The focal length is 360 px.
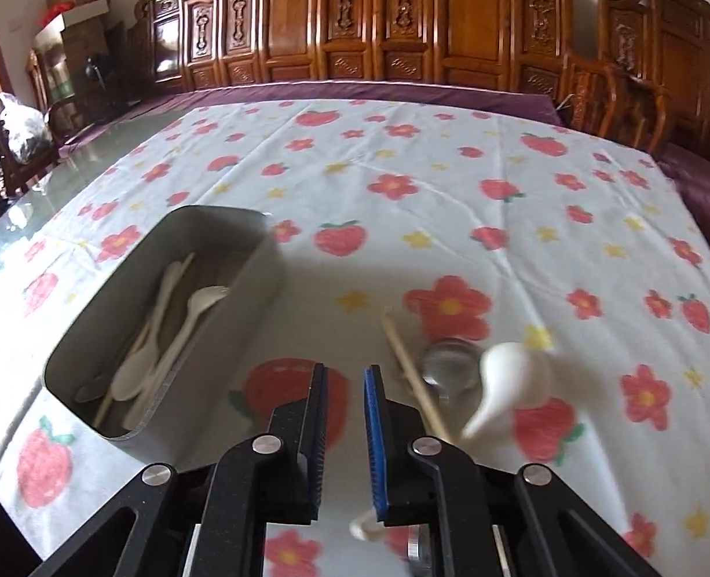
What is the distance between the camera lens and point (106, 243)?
1.222 ft

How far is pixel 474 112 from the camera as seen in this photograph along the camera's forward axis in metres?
0.56

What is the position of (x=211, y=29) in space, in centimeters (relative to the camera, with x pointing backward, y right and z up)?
(-119.3, -63.4, 116.6)

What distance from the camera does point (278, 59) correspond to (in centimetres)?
120.5

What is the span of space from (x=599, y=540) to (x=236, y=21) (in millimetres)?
1713

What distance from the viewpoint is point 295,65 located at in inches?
47.22

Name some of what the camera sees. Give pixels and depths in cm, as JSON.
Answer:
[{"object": "loose utensils", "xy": [449, 369], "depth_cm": 23.2}]

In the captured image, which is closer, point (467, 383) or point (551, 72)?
point (467, 383)

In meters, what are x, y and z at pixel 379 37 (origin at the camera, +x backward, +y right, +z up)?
(-1.047, 0.092, 0.895)

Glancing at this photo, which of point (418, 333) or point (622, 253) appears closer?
point (418, 333)

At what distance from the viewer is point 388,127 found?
1.695ft

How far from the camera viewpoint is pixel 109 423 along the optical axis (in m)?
0.21

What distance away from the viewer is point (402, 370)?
23.5 cm

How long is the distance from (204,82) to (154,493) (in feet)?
5.77

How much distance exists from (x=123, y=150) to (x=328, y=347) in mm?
703

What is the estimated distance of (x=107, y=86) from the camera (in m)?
1.28

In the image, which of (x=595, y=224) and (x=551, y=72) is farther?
(x=551, y=72)

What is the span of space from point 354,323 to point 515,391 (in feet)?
0.41
